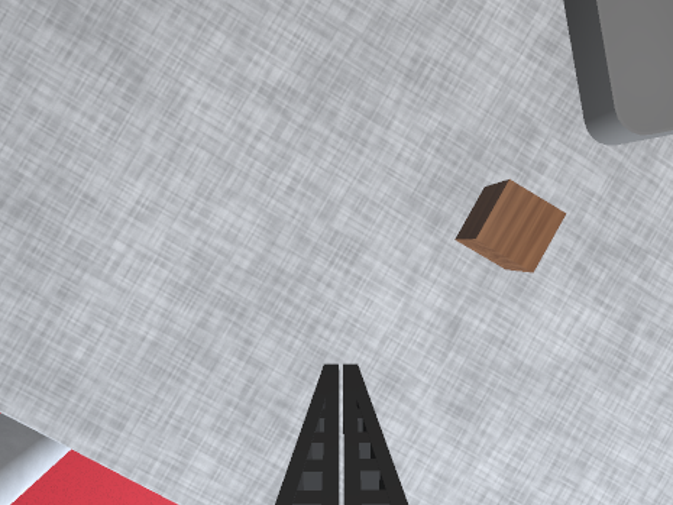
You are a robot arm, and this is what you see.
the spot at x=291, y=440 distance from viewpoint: 13.6 inches.
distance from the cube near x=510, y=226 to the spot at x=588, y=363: 5.1 inches.
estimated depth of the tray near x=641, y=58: 14.1 inches.
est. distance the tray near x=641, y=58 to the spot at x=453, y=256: 7.5 inches.
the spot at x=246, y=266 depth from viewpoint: 13.4 inches.
